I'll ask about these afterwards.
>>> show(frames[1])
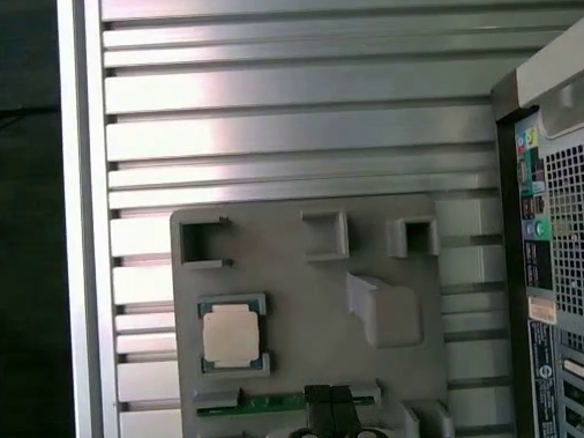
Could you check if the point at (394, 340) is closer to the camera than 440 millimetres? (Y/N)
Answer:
Y
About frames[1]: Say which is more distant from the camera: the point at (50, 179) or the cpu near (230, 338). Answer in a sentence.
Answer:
As for the point at (50, 179) and the cpu near (230, 338), the farther away is the point at (50, 179).
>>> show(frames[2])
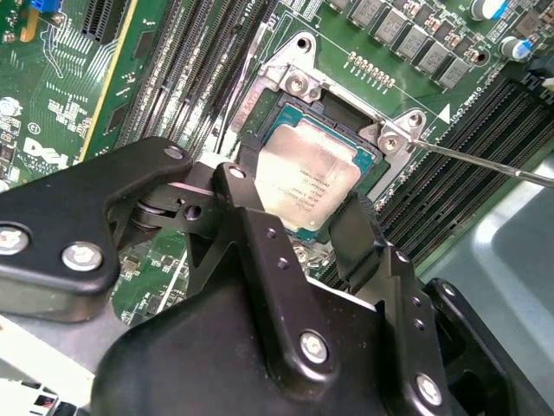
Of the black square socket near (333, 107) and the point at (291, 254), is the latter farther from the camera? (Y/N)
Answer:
N
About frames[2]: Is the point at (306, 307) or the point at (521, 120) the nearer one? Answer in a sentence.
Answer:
Of the point at (306, 307) and the point at (521, 120), nearest the camera position is the point at (306, 307).
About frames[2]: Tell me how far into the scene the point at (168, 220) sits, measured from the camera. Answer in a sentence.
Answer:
Along the camera's viewing axis, the point at (168, 220) is 102 millimetres out.
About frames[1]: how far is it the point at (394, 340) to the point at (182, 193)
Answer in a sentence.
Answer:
The segment joining the point at (394, 340) and the point at (182, 193) has a length of 225 millimetres.
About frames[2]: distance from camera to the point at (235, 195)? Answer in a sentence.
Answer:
In camera coordinates, the point at (235, 195) has a depth of 98 millimetres.
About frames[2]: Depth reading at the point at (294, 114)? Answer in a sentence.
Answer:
The range from the camera to the point at (294, 114) is 139 millimetres.
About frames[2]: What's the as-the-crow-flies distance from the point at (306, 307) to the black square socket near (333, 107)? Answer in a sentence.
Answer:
Going straight from the point at (306, 307) to the black square socket near (333, 107) covers 96 millimetres.
